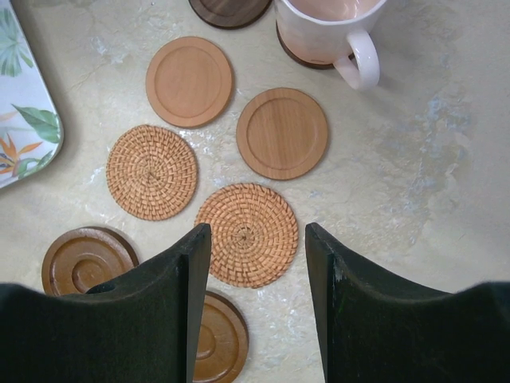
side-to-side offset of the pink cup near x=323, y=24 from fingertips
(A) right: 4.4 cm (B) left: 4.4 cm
(A) right: 4.4 cm

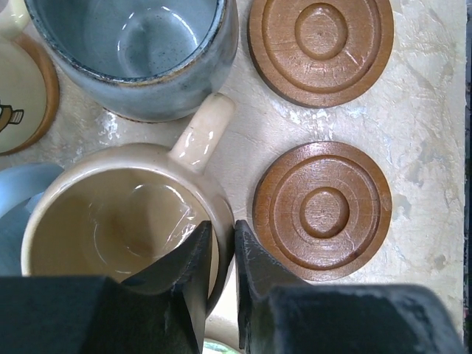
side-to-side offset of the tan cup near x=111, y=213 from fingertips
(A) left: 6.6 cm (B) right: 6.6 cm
(A) left: 6.6 cm

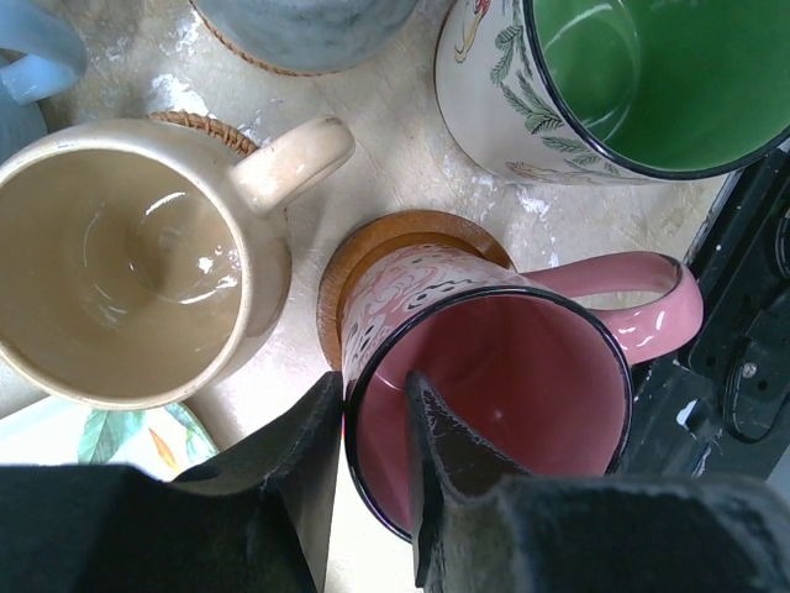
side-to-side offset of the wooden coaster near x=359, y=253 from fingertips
left: 1.2 cm

